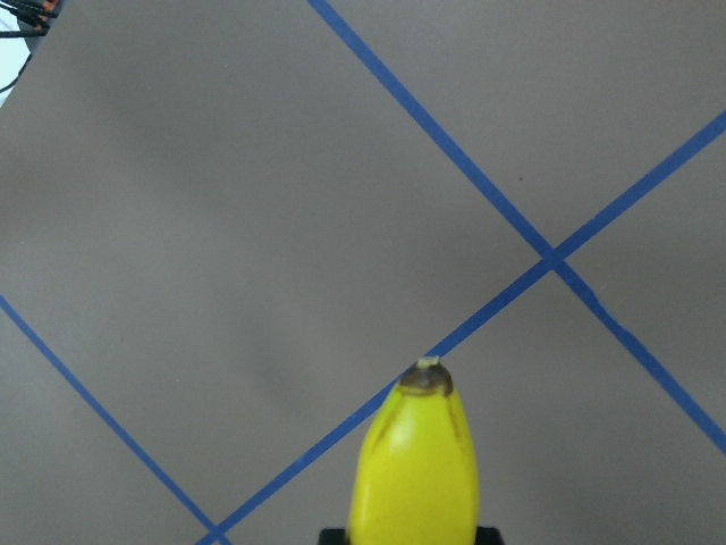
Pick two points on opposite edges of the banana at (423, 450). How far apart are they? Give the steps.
True size ≈ 3.2 cm
Endpoints: (361, 450), (473, 450)
Size in the image = 473 - 361 = 112 px
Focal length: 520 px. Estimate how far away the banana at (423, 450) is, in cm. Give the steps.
Distance from the camera = focal length * true size / size in the image = 520 * 3.2 / 112 = 14.9 cm
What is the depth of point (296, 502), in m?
0.459
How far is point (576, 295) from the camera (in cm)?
36.6
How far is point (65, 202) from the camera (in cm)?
45.3
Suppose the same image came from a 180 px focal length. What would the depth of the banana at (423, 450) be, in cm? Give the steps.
Distance from the camera = focal length * true size / size in the image = 180 * 3.2 / 112 = 5.1 cm
